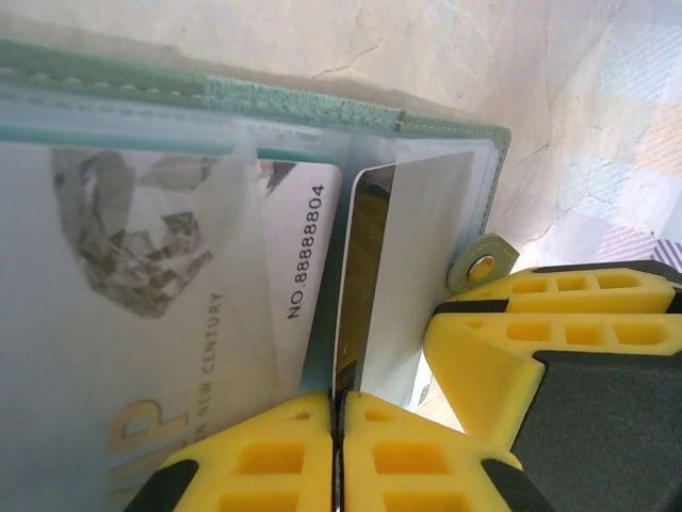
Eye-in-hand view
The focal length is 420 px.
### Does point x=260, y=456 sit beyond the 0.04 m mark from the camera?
Yep

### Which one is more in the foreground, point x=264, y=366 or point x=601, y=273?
Point x=264, y=366, I think.

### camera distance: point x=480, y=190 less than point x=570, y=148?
Yep

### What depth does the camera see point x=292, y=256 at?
Depth: 0.074 m.

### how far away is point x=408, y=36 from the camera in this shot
About 0.084 m from the camera.

